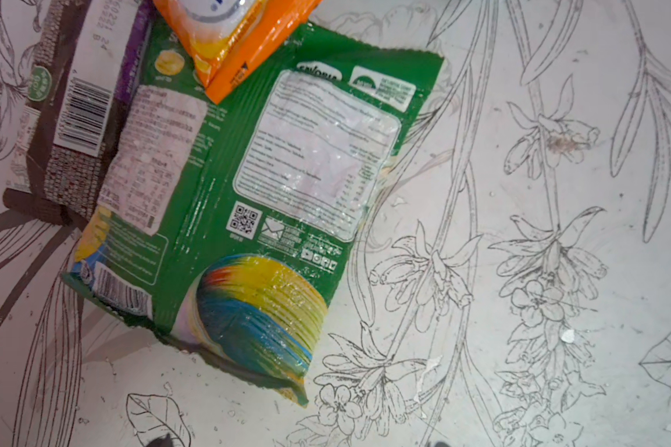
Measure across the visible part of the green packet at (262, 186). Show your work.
True span ≈ 11.8 cm
Edge pixels: (122, 130), (358, 225)
Span in pixels = √((358 - 122)² + (225 - 130)²) = 254 px
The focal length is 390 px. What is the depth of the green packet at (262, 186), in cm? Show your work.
Depth = focal length · true span / span in pixels = 390 · 11.8 / 254 = 18.1 cm
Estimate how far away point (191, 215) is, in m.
0.17
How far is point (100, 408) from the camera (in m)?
0.21
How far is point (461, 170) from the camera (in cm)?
18.0
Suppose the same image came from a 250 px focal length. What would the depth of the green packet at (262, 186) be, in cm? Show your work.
Depth = focal length · true span / span in pixels = 250 · 11.8 / 254 = 11.6 cm
